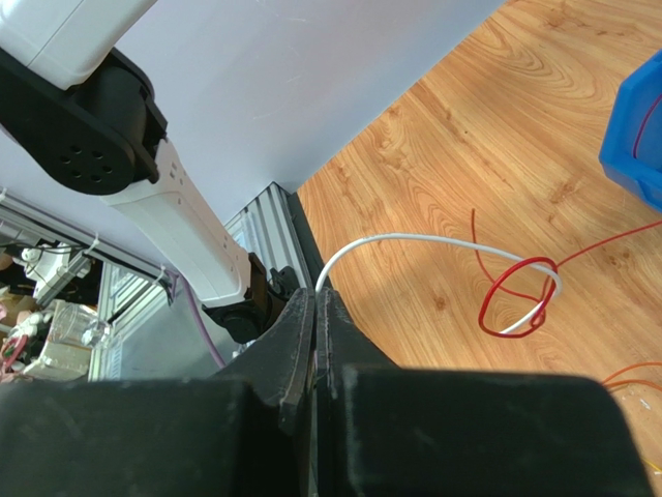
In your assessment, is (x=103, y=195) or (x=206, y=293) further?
(x=206, y=293)

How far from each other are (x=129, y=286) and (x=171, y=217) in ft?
2.359

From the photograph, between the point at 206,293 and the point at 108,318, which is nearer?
the point at 206,293

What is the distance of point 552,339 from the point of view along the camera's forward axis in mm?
404

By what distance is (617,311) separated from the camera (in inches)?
15.06

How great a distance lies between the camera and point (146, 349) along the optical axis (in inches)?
33.37

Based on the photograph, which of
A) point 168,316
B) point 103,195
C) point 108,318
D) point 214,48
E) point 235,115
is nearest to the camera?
point 103,195

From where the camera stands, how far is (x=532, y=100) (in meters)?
0.535

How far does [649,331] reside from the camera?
1.189 feet

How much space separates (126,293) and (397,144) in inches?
28.22

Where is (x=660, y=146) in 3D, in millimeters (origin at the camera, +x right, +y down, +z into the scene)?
(285, -88, 392)

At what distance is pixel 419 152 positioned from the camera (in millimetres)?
616

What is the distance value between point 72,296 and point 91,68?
1.326 m

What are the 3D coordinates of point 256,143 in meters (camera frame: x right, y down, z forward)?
(-0.128, -0.178, 0.752)

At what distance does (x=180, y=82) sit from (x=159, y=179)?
362 mm

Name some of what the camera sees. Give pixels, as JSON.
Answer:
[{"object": "white cable", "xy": [418, 237]}]

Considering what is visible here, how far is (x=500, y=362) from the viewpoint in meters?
0.425

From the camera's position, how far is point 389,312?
53.1 centimetres
